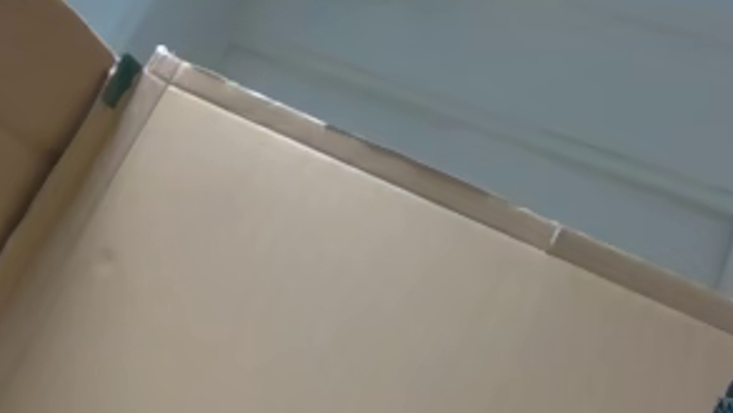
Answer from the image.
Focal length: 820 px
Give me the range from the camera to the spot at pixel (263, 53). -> 2.79 m
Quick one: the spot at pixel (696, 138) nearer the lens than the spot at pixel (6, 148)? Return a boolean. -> false
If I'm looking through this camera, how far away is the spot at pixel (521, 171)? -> 2.45 m
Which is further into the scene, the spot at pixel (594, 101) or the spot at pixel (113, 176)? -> the spot at pixel (594, 101)
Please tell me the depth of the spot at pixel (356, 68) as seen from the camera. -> 2.68 m
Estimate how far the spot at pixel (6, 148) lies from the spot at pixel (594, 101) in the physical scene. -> 1.98 m
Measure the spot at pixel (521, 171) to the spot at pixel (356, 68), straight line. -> 0.65 m
